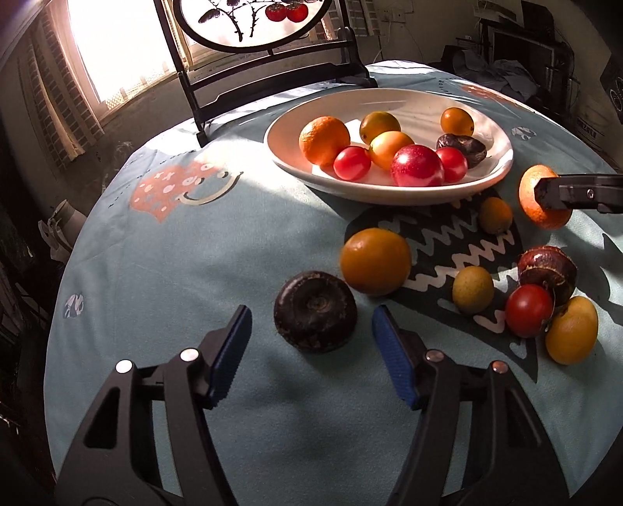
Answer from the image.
### Suppose the light blue printed cloth at <159, 271> moved straight down the image without any sideways drift. Would it end up in the left half of the frame?
Yes

### If only the right half of the picture were blacked out, would the white plate at <418, 111> be mostly blacked out too?
Yes

